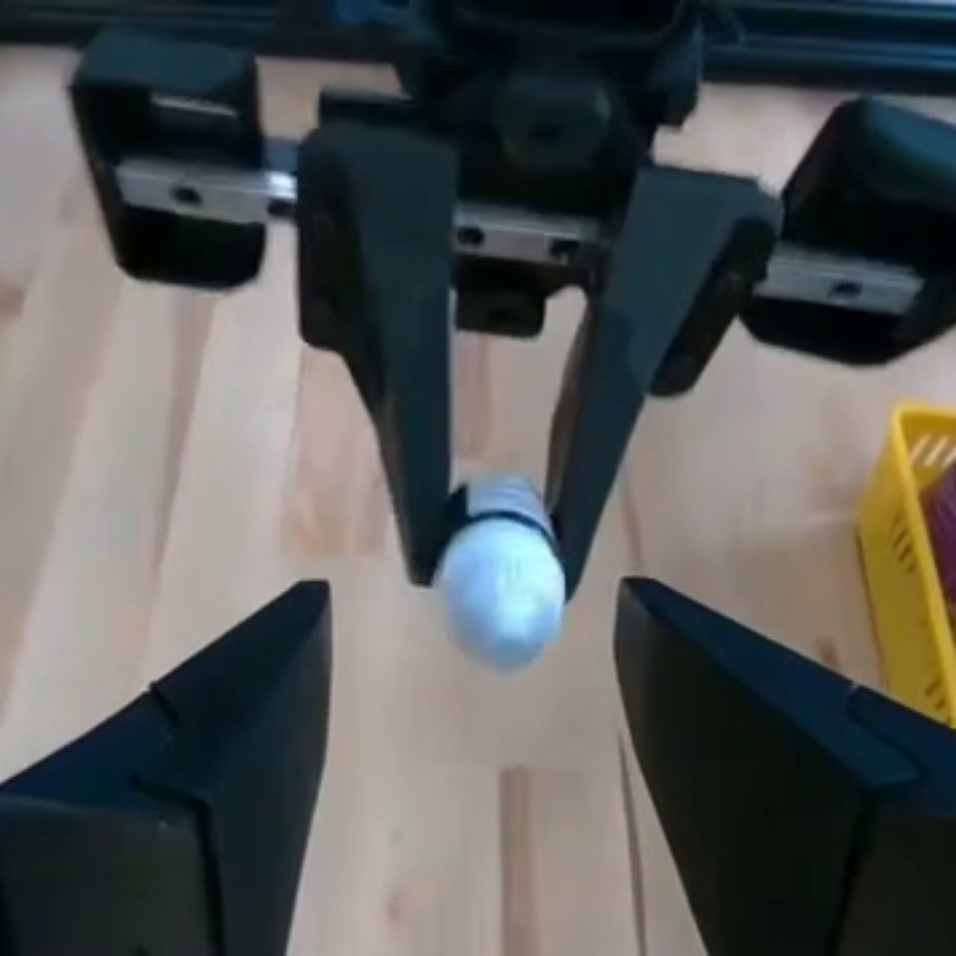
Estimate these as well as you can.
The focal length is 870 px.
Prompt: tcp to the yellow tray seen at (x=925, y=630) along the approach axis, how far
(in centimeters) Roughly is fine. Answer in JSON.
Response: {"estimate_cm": 16}

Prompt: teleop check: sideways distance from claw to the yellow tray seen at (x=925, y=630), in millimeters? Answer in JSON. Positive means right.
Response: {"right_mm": 160}

